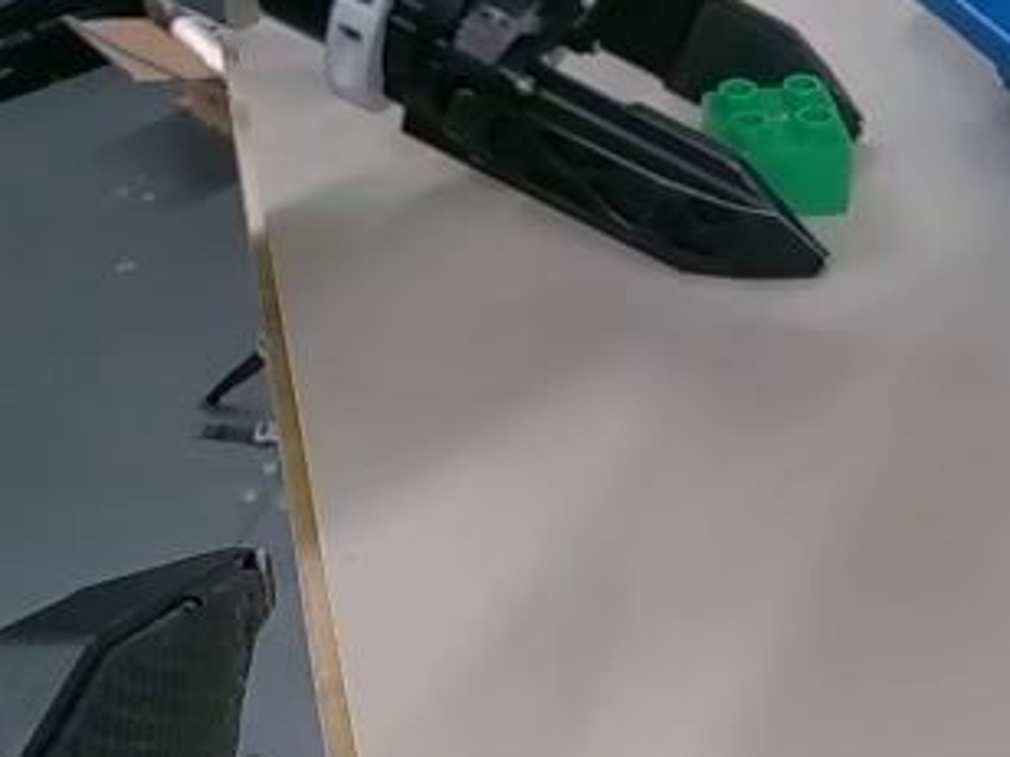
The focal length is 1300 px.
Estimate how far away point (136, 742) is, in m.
0.08
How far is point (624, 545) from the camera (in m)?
0.24
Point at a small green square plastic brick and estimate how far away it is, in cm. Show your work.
Position in the image: (785, 129)
Opposite edges: (729, 145), (850, 145)
Apparent span = 850 − 729 = 121 px
Actual span ≈ 2.8 cm
Depth = focal length × actual span ÷ apparent span = 1300 × 2.8 ÷ 121 = 30.1 cm
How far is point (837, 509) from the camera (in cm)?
24.5
